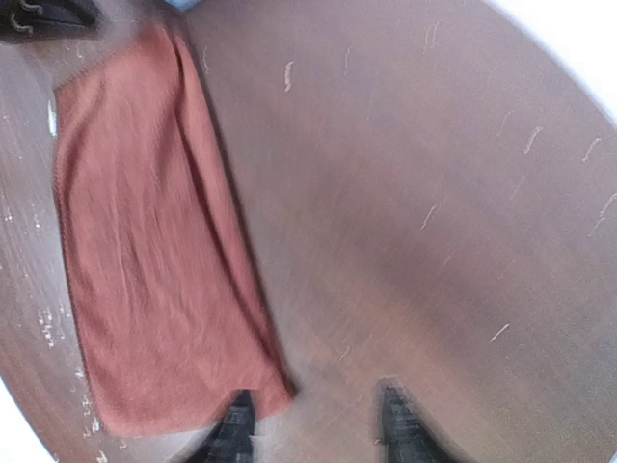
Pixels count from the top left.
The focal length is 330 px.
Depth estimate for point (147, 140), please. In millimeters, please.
239
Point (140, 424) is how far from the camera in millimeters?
199
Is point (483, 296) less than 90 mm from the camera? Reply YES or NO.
NO
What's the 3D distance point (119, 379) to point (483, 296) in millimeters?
286
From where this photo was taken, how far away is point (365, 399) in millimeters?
204
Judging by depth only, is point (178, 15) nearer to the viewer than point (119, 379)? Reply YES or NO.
NO
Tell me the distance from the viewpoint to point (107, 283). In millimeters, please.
219
